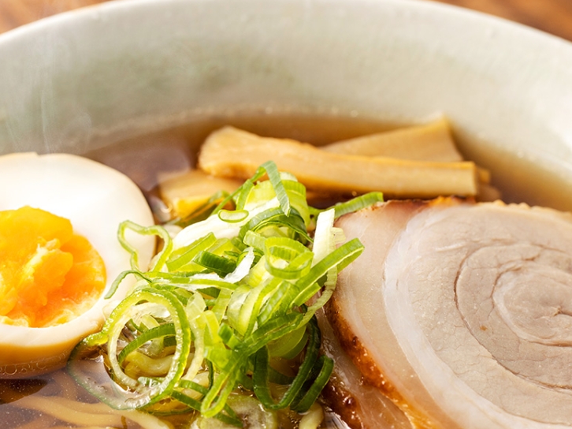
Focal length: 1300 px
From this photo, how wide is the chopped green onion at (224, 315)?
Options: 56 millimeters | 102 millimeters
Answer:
56 millimeters
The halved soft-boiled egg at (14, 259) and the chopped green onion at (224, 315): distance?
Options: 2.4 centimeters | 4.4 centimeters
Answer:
4.4 centimeters
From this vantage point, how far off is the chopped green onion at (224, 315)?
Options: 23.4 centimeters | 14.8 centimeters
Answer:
23.4 centimeters
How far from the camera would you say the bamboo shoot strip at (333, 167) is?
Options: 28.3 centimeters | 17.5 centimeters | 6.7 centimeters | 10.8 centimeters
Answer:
28.3 centimeters
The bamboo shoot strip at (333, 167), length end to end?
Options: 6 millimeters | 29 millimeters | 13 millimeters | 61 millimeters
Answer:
61 millimeters
